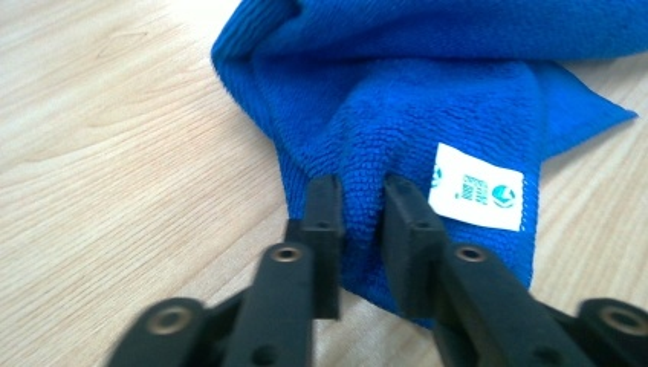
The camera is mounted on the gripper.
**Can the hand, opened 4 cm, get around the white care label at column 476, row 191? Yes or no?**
Yes.

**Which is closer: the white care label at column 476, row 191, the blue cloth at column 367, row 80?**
Comparing how far the white care label at column 476, row 191 and the blue cloth at column 367, row 80 are from the camera, the nearer is the white care label.

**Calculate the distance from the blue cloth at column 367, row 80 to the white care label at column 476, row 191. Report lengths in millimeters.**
The blue cloth at column 367, row 80 and the white care label at column 476, row 191 are 55 mm apart.

